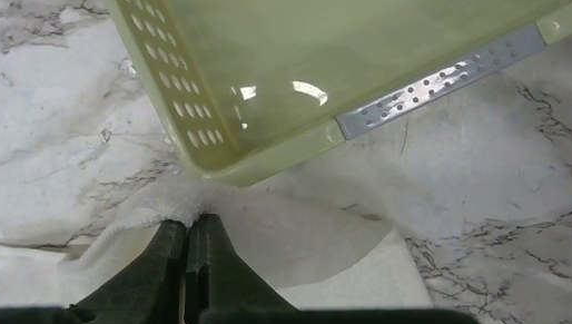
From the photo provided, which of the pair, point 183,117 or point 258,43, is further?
point 258,43

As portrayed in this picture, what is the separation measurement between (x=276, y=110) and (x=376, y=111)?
0.093m

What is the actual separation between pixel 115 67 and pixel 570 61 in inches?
9.91

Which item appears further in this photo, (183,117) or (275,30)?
(275,30)

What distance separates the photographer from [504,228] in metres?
0.279

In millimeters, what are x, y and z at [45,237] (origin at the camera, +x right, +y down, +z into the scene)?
(-157, 50, 296)

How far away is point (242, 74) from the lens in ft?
0.915

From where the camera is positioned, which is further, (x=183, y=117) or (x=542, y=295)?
(x=542, y=295)

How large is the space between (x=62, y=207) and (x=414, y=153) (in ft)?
0.711

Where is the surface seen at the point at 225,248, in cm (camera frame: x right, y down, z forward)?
(-1.4, 2.0, 10.8)

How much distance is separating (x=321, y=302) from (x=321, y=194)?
0.205 ft

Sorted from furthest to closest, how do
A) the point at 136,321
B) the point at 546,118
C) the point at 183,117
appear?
the point at 546,118 → the point at 183,117 → the point at 136,321

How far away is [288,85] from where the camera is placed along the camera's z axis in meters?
0.278

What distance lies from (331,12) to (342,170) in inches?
3.48

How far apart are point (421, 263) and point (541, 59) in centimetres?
12.5

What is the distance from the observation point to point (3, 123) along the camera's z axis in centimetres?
29.4

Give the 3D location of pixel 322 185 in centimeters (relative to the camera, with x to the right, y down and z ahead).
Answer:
(2.0, 1.3, 28.3)

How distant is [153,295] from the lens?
0.081 meters

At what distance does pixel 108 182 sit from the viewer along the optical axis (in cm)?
29.1

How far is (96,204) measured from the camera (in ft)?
0.960

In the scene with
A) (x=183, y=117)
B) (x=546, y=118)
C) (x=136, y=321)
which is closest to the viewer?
(x=136, y=321)

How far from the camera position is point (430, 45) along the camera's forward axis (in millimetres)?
272

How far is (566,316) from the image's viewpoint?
279 millimetres
